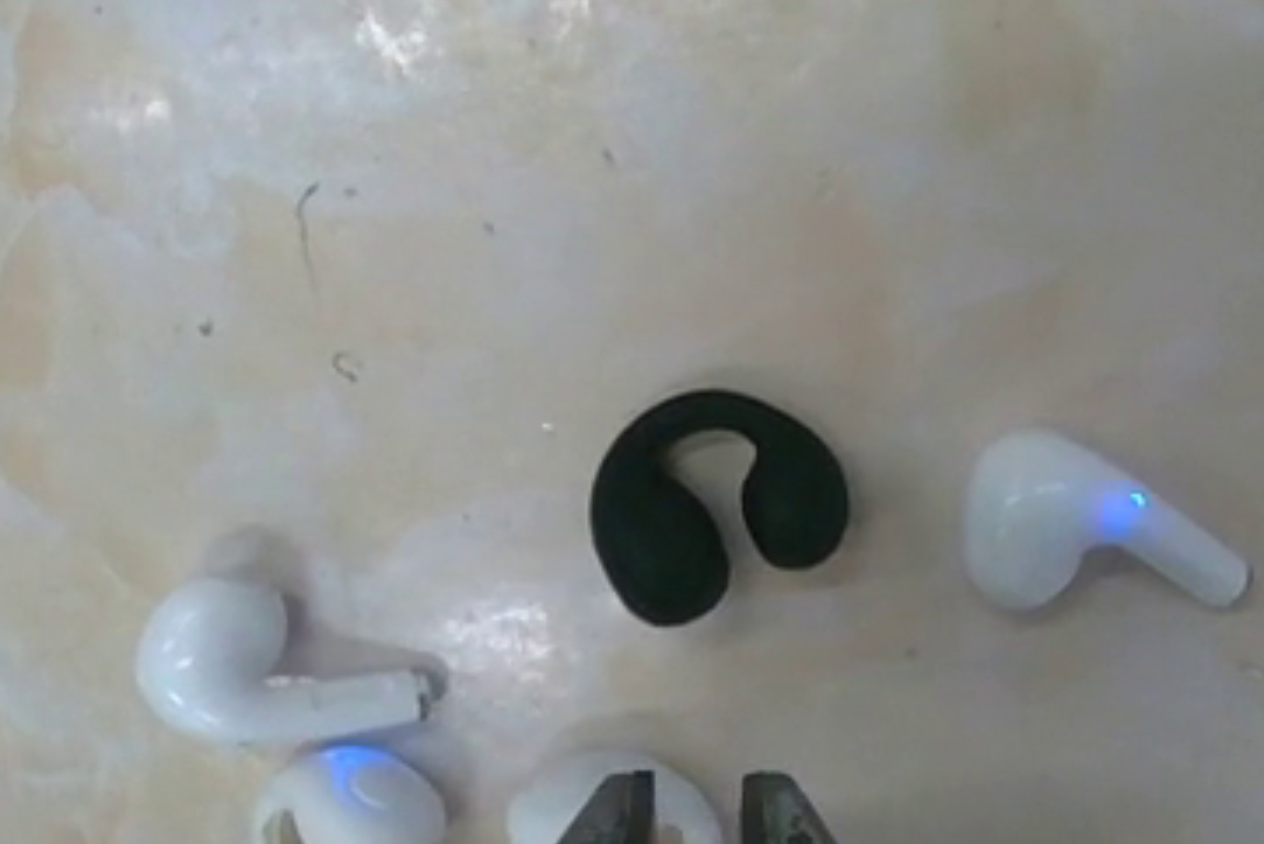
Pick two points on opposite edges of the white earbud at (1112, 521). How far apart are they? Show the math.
Actual span ≈ 2.4 cm
Endpoints: (964, 521), (1195, 521)
Apparent span = 1195 - 964 = 231 px
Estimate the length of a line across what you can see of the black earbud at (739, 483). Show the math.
Actual span ≈ 2.6 cm
Endpoints: (597, 546), (824, 446)
Apparent span = √((824 - 597)² + (546 - 446)²) = 248 px
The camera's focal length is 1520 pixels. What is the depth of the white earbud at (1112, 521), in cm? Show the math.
Distance from the camera = focal length · actual span / apparent span = 1520 · 2.4 / 231 = 15.8 cm
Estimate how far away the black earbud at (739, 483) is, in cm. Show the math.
Distance from the camera = focal length · actual span / apparent span = 1520 · 2.6 / 248 = 15.9 cm
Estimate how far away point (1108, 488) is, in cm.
15.0
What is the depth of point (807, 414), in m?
0.16
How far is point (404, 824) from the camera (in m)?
0.17
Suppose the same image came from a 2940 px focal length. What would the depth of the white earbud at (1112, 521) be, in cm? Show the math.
Distance from the camera = focal length · actual span / apparent span = 2940 · 2.4 / 231 = 30.5 cm
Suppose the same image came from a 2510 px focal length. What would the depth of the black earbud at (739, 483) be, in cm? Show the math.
Distance from the camera = focal length · actual span / apparent span = 2510 · 2.6 / 248 = 26.3 cm
